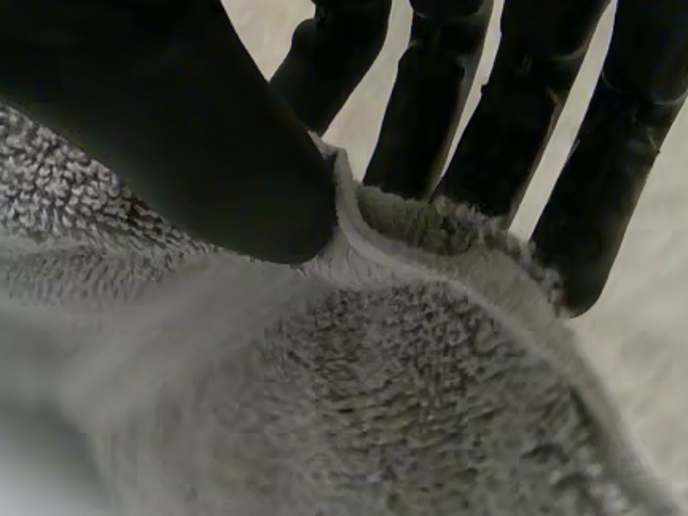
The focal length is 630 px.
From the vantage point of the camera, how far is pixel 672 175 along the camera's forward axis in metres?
0.559

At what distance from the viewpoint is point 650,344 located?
1.907 feet

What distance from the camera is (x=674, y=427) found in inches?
22.77

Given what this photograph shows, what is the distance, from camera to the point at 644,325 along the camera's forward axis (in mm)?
582

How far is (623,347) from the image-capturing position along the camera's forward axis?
0.593 m

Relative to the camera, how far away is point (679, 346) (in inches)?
22.43

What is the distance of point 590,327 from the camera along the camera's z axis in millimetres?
606
